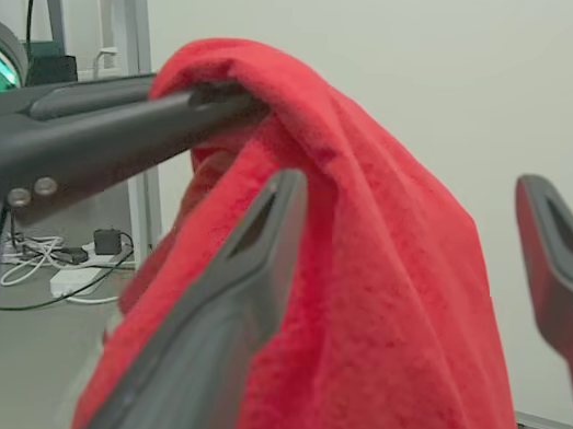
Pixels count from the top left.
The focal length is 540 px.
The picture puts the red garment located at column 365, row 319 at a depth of 13.1 centimetres.
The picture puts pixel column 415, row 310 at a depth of 12.9 centimetres.
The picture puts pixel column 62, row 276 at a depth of 145.4 centimetres.
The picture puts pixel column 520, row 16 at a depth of 59.7 centimetres.
